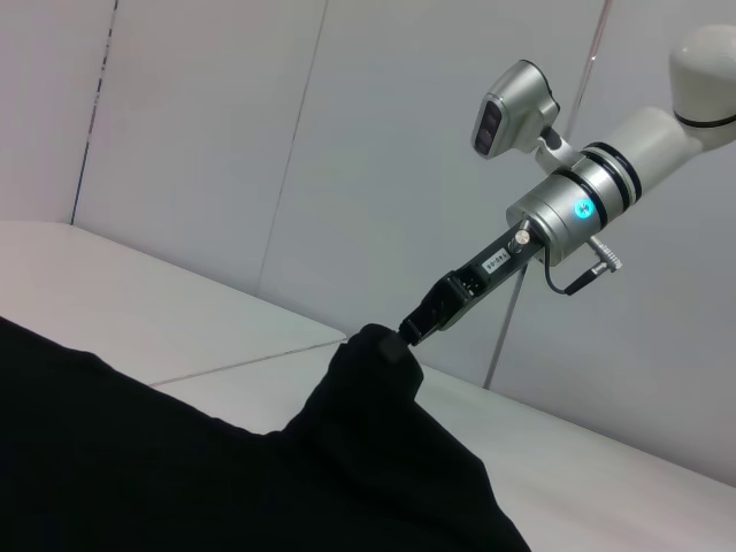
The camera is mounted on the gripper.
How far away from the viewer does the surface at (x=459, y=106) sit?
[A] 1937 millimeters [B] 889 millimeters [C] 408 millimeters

B

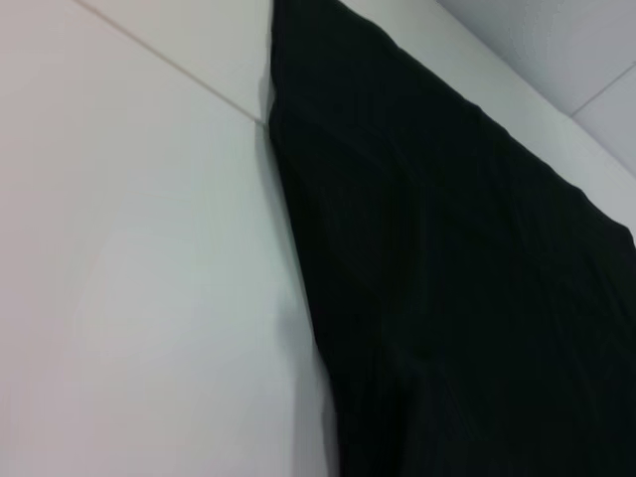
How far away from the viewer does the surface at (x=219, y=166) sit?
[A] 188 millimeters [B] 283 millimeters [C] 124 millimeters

B

